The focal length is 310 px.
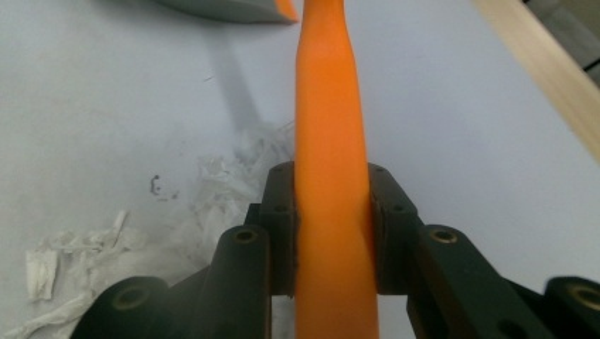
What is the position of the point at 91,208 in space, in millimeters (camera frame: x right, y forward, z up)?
(-111, 162, -21)

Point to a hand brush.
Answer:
[329,106]

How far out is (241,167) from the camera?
18.6 cm

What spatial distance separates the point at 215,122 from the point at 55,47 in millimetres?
121

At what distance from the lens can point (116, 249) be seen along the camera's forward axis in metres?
0.155

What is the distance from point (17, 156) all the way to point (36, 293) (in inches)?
3.08

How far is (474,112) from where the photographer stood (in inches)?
9.21

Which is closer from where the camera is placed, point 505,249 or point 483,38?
point 505,249

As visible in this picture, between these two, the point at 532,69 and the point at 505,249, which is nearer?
the point at 505,249

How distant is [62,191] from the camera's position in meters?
0.164

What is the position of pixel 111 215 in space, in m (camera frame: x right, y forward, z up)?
(-0.100, 0.162, -0.025)

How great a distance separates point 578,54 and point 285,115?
171.3cm

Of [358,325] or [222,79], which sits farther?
[222,79]

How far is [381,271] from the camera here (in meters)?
0.078

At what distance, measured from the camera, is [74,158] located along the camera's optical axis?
0.173 meters

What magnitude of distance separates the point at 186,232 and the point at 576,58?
1.800 metres

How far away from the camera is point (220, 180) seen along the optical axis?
0.180 m

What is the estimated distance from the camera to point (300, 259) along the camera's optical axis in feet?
0.269
